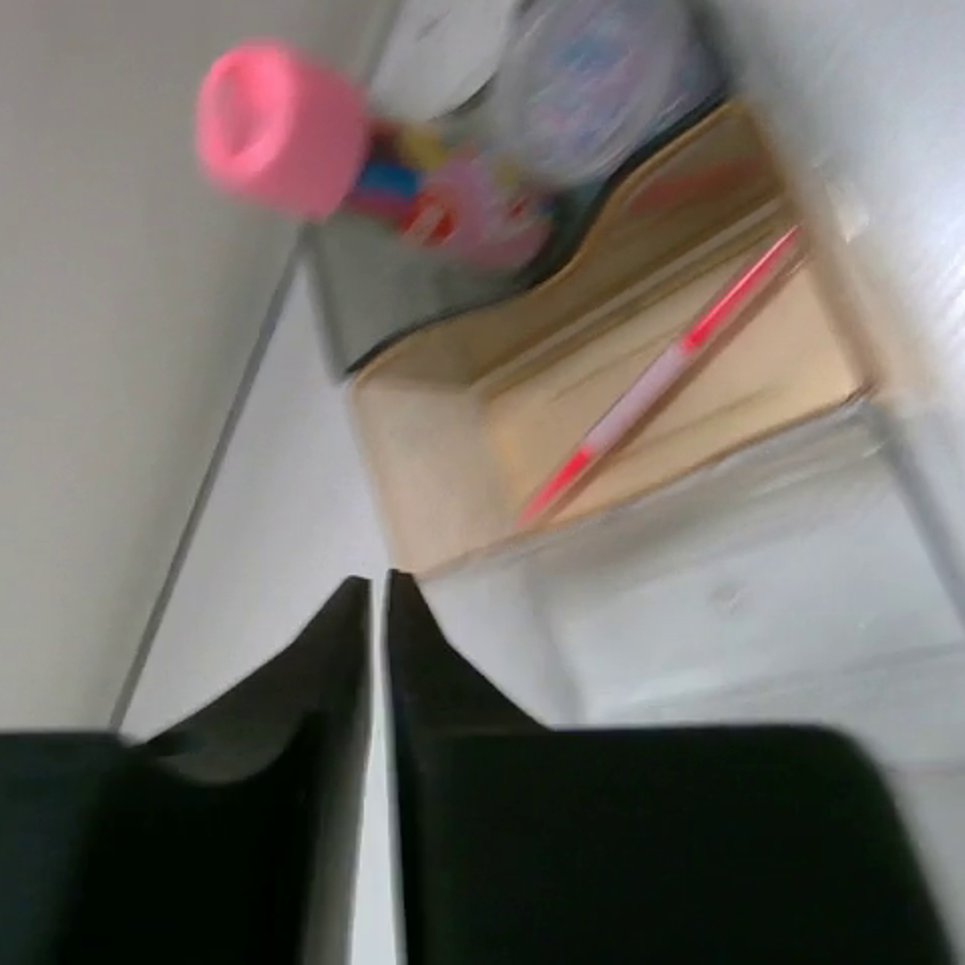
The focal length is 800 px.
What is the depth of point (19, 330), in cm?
37.6
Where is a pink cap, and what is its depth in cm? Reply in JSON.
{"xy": [280, 125], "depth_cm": 21.4}
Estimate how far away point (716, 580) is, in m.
0.26
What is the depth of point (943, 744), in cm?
22.0
